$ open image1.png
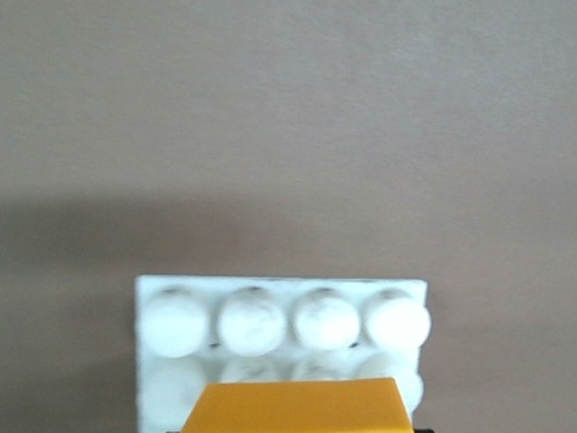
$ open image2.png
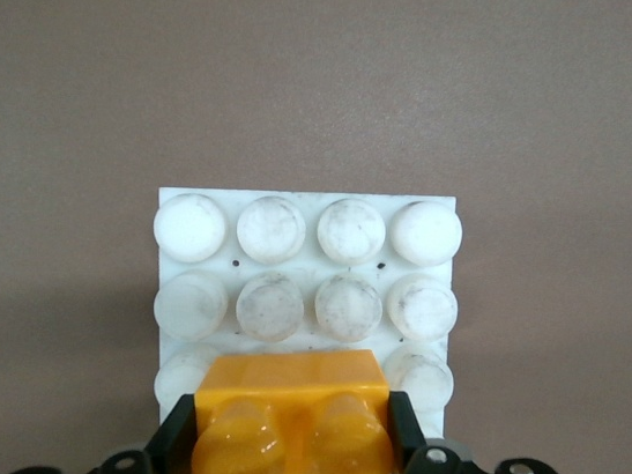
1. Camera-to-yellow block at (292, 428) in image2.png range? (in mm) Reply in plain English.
The distance from the camera to the yellow block at (292, 428) in image2.png is 145mm.
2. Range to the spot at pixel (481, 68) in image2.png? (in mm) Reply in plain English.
Measured from the camera, the spot at pixel (481, 68) in image2.png is 194mm away.
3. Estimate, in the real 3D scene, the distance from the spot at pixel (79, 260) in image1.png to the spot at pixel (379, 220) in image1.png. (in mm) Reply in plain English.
In the real scene, the spot at pixel (79, 260) in image1.png and the spot at pixel (379, 220) in image1.png are separated by 128mm, point to point.
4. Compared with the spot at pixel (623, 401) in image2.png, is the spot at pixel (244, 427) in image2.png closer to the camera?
Yes.
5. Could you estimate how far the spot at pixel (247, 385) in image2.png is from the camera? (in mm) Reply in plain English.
Looking through the camera, the spot at pixel (247, 385) in image2.png is about 148mm away.
